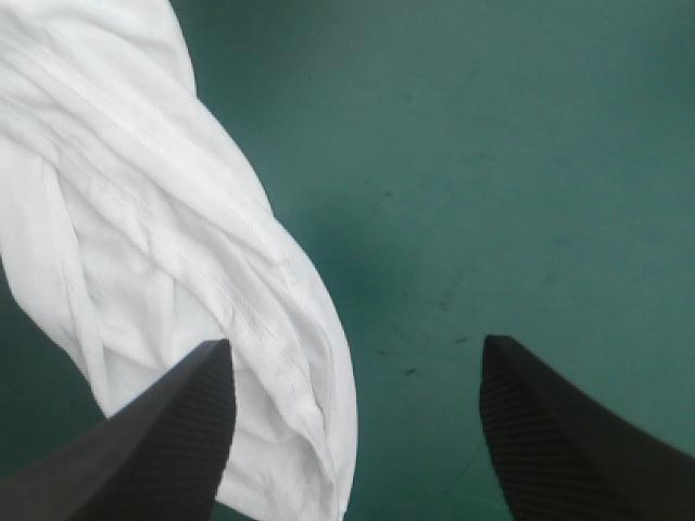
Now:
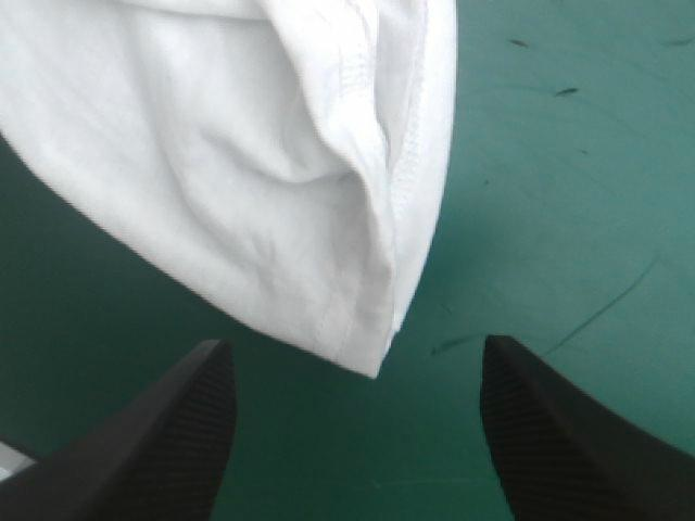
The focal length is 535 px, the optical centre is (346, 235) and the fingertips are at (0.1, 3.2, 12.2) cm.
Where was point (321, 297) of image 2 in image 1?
[300, 501]
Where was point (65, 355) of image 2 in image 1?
out of view
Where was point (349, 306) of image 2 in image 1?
[315, 505]
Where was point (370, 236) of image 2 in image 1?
[320, 469]
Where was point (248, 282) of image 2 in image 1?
[259, 498]
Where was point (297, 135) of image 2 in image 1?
[275, 418]
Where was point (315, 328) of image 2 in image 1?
[298, 519]
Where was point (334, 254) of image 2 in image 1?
[304, 475]
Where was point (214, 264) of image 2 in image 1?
[239, 490]
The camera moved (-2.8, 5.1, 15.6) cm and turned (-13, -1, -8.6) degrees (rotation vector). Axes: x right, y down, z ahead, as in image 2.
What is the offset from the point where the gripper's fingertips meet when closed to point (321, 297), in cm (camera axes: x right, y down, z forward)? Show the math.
In image 1: (300, 501)
Lens distortion: small
With the camera's turn undone = (300, 501) rotated by (13, 1, 8.6) degrees = (285, 355)
Disparity in y = 355 - 297 = 58 px
Pixels from centre = 355 - 235 = 120 px
Depth = (focal length · move down - pixels from centre · move ahead) / disparity = (535 · 5.1 - 120 · 15.6) / 58 = (2728.5 - 1872) / 58 = 856.5 / 58 = 14.8 cm
Right of the camera = (x - centre x) · depth / focal length = (321 - 346) · 14.8 / 535 = -0.7 cm
Down from the camera = (y - centre y) · depth / focal length = (297 - 235) · 14.8 / 535 = 1.7 cm
Offset = (right, down, depth) - fingertips = (-0.7, 1.7, 14.8) - (0.1, 3.2, 12.2) = (-0.8, -1.5, 2.6) cm
Between the fingers? no
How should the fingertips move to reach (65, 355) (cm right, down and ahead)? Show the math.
In image 1: out of view, so can't triangulate
Depth ≈ 16.7 cm
Right of the camera = (x - centre x) · depth / focal length = (65 - 346) · 16.7 / 535 = -8.8 cm
Down from the camera = (y - centre y) · depth / focal length = (355 - 235) · 16.7 / 535 = 3.7 cm
Offset = (right, down, depth) - fingertips = (-8.8, 3.7, 16.7) - (0.1, 3.2, 12.2) = (-8.9, 0.5, 4.5) cm
Between the fingers? no
